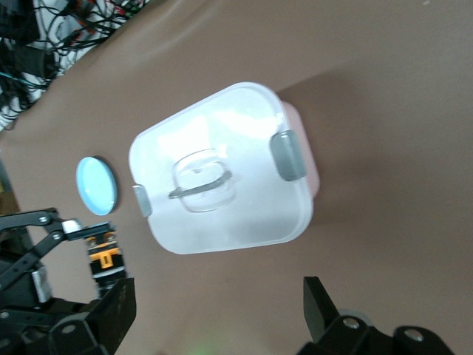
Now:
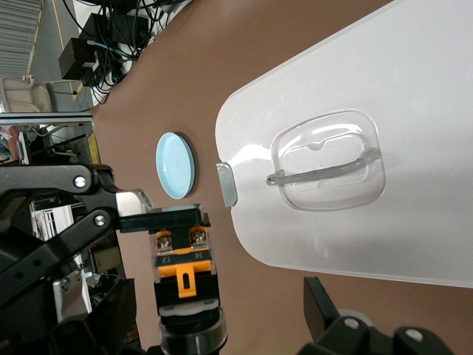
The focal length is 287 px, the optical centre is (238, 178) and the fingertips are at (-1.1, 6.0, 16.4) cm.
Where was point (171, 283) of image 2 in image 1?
[98, 262]
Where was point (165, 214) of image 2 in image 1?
[90, 229]
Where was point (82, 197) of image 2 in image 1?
[44, 226]
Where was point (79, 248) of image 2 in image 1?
[46, 252]
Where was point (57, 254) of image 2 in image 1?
[35, 256]
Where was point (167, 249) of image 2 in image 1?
[94, 246]
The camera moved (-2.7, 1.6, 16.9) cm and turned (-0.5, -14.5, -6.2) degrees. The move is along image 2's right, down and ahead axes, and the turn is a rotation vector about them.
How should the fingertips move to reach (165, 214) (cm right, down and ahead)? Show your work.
In image 1: (90, 229)
Lens distortion: too large to triangulate
Depth by eye ≈ 17.4 cm
Right of the camera = (x - centre x) · depth / focal length = (165 - 238) · 17.4 / 287 = -4.4 cm
Down from the camera = (y - centre y) · depth / focal length = (214 - 178) · 17.4 / 287 = 2.2 cm
Offset = (right, down, depth) - fingertips = (-4.4, 2.2, 17.4) - (-1.1, 6.0, 16.4) = (-3.3, -3.8, 1.0) cm
Between the fingers? no
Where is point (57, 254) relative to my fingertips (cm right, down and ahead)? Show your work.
In image 1: (35, 256)
Lens distortion: small
With the camera's turn undone = (35, 256) rotated by (0.5, 14.5, 6.2) degrees = (123, 228)
Shift in x = 123 - 57 = 66 px
Pixels from centre = 123 - 238 = -115 px
Depth = (focal length · move right - pixels from centre · move ahead) / shift = (287 · (-2.7) - (-115) · 16.9) / 66 = (-774.9 - (-1943.5)) / 66 = 1168.6 / 66 = 17.7 cm
Right of the camera = (x - centre x) · depth / focal length = (57 - 238) · 17.7 / 287 = -11.2 cm
Down from the camera = (y - centre y) · depth / focal length = (254 - 178) · 17.7 / 287 = 4.7 cm
Offset = (right, down, depth) - fingertips = (-11.2, 4.7, 17.7) - (-1.1, 6.0, 16.4) = (-10.1, -1.3, 1.3) cm
Between the fingers? no
